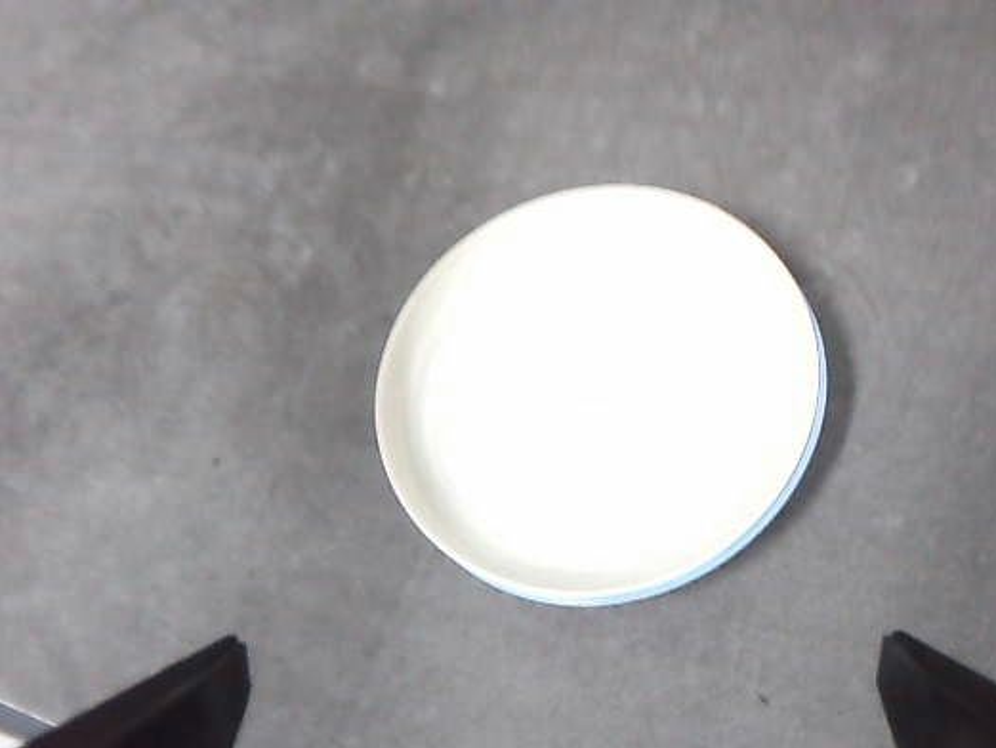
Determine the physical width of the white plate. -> 20.4 centimetres
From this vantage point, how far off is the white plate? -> Approximately 41.6 centimetres.
